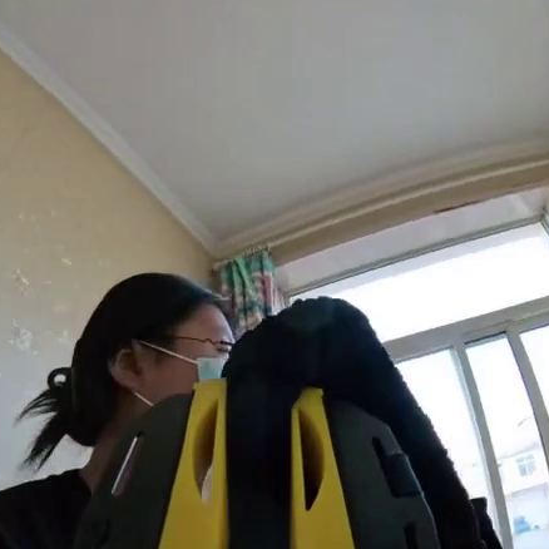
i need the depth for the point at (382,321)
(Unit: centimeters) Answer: 221.9 centimeters or so.
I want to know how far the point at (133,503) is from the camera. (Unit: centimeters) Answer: I'd say 6.2 centimeters.
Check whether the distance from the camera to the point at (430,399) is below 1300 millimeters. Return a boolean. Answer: false
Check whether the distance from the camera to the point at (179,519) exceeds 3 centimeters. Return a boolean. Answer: true
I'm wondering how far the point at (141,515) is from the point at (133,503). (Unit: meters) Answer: It comes to 0.004 meters.
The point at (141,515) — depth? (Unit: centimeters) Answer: I'd say 5.9 centimeters.
